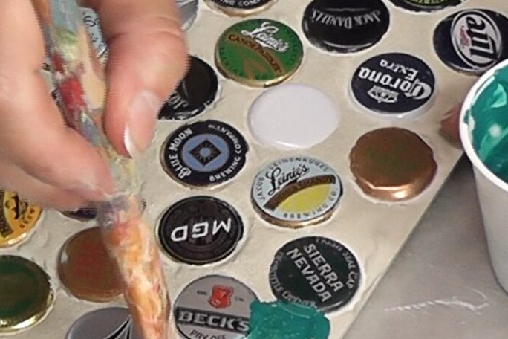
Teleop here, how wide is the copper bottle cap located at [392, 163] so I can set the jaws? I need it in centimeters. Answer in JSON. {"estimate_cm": 3.0}
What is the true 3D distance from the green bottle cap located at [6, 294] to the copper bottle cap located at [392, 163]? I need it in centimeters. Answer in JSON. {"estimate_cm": 14.1}
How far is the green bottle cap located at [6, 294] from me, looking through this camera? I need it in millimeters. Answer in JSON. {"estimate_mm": 649}
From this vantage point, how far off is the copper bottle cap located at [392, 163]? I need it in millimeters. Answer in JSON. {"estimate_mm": 654}
